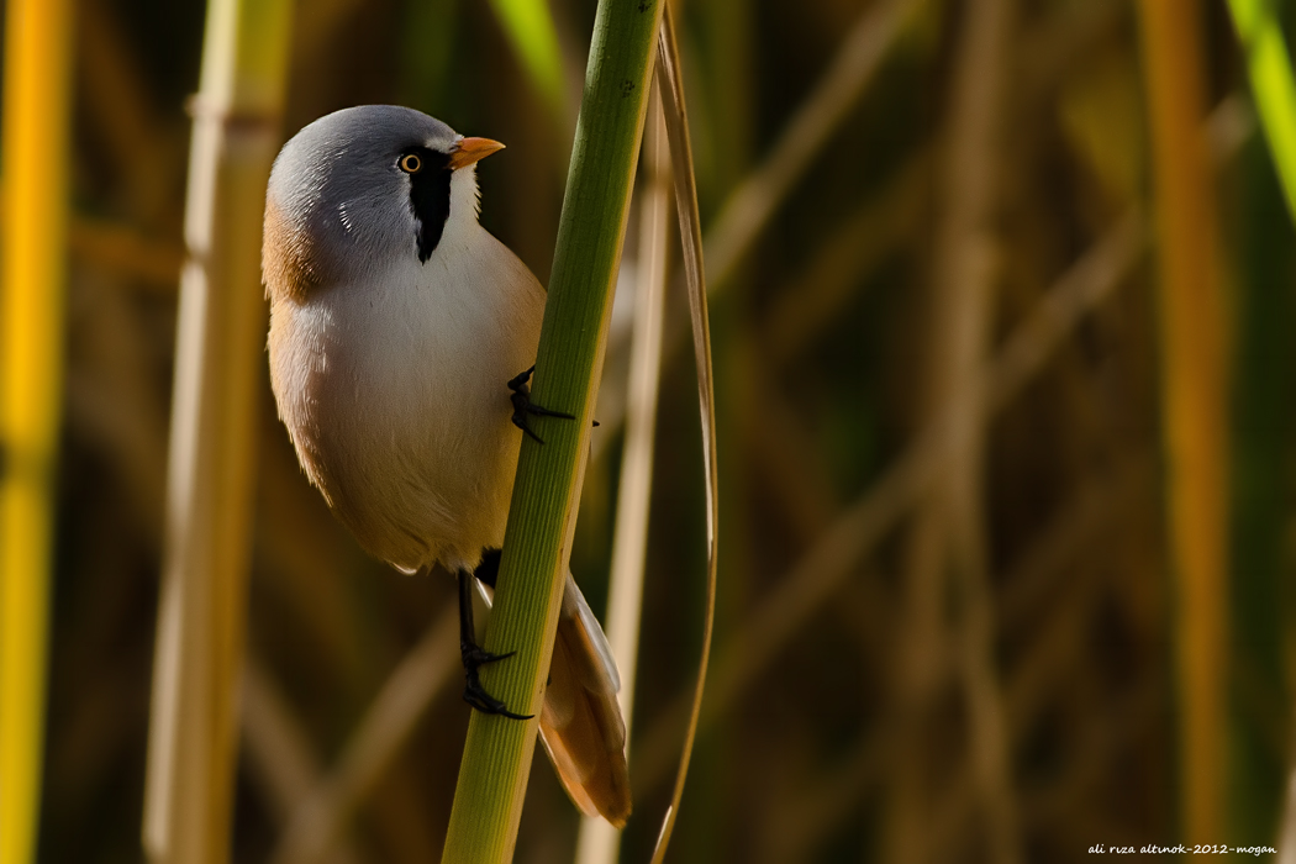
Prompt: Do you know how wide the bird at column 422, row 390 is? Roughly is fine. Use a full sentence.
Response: Width-wise, the bird at column 422, row 390 comes in at 4 cm.

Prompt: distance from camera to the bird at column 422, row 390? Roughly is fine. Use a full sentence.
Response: In camera coordinates, the bird at column 422, row 390 has a depth of 30 cm.

